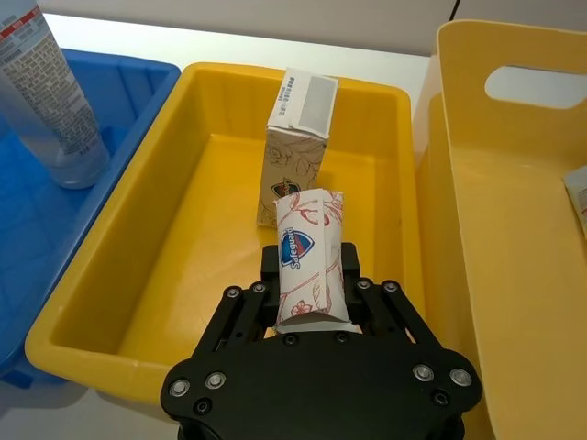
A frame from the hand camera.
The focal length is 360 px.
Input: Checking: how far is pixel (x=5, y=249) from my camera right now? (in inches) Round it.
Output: about 10 in
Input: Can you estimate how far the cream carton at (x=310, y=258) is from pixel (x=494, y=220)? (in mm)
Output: about 219 mm
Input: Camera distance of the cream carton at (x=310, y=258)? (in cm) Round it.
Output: about 15 cm
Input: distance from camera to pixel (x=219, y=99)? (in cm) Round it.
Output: about 30 cm
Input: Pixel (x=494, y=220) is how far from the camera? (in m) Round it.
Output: about 0.30 m
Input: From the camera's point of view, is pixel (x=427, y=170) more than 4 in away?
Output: yes
